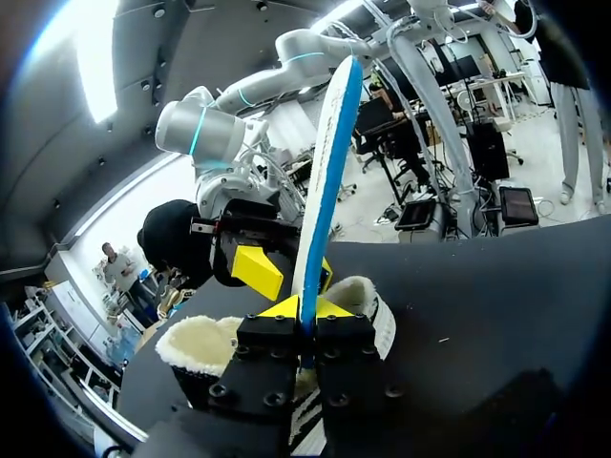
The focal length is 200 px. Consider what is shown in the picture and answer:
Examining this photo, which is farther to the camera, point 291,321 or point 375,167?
point 375,167

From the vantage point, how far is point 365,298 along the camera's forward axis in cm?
15.8

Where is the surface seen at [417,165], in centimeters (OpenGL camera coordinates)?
(105.1, 56.1, -166.3)

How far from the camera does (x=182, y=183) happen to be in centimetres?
375.2

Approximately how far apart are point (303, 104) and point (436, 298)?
20.476 ft

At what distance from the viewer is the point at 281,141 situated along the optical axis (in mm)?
5120

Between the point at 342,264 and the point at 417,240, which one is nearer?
the point at 342,264

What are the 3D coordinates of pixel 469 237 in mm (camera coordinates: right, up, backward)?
(854, -67, -813)

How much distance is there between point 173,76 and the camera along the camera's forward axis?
76.82 inches

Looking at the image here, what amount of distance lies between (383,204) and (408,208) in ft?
3.396

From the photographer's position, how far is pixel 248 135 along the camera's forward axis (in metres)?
1.339

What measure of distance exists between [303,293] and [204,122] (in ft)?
1.033

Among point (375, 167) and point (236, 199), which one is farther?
point (375, 167)

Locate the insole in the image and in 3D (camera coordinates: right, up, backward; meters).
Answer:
[329,173], at (0.009, 0.020, -0.077)

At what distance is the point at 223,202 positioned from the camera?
23.1 centimetres

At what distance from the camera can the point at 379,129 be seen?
1406mm

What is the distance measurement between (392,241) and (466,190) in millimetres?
797

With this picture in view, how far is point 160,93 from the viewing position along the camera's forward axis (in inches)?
82.59
